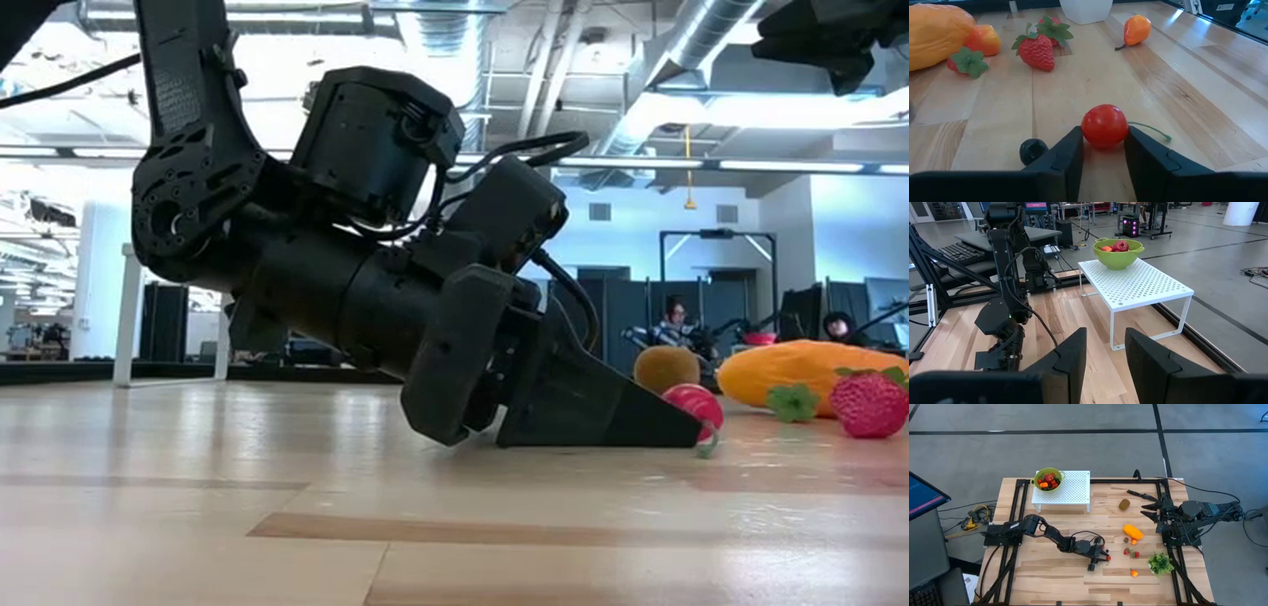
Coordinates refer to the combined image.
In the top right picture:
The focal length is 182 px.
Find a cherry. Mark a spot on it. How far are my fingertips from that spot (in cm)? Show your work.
Where the fingertips would meet: pixel (1106, 134), depth ~ 11.0 cm
Cherry: pixel (1104, 125), depth ~ 9.4 cm
Forward = object depth - fingertip depth = 9.4 - 11.0 = -1.6 cm
Right of the fingertips ~ -0.3 cm
Down from the fingertips ~ -0.7 cm
Straight-line distance = sqrt(forward**2 + right**2 + down**2) = sqrt((-1.6)**2 + (-0.3)**2 + (-0.7)**2) = 1.8 cm
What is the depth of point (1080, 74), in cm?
16.8
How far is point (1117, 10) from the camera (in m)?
0.324
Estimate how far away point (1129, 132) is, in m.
0.095
